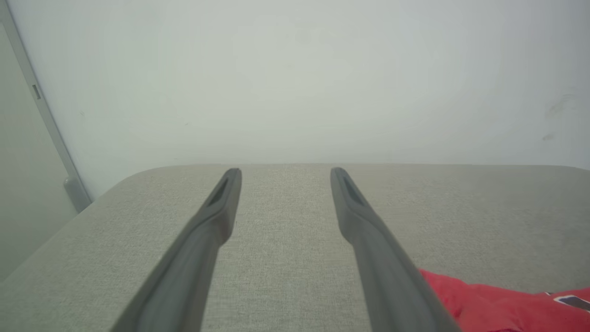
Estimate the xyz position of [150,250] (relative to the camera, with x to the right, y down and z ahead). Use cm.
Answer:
(-17.7, 11.6, 28.2)

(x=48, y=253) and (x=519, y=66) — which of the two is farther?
(x=519, y=66)

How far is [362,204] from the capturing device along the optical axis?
3.23 inches

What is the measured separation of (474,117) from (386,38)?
0.34 meters

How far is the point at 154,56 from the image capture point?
1.838ft

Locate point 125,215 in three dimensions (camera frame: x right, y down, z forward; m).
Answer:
(-0.261, 0.090, 0.351)

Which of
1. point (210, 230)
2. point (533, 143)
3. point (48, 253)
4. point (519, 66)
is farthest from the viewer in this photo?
point (533, 143)

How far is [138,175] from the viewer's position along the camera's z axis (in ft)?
1.63

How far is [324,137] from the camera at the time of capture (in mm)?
644

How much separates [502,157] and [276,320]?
31.92 inches

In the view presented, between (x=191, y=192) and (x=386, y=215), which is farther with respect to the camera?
(x=191, y=192)

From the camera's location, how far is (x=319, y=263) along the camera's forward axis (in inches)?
10.11

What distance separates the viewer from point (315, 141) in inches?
25.57

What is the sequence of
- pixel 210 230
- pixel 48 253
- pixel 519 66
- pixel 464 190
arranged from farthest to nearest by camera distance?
pixel 519 66
pixel 464 190
pixel 48 253
pixel 210 230

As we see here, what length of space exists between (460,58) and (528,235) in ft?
1.48

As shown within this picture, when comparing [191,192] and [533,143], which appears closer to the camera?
[191,192]

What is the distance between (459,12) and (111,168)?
1.05 metres

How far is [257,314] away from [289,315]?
1.18 inches

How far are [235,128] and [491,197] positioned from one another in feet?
1.91

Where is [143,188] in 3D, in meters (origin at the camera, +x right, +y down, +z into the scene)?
(-0.282, 0.057, 0.427)

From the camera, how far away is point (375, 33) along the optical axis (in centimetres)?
52.9

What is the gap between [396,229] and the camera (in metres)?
0.30

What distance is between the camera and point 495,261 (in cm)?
25.4
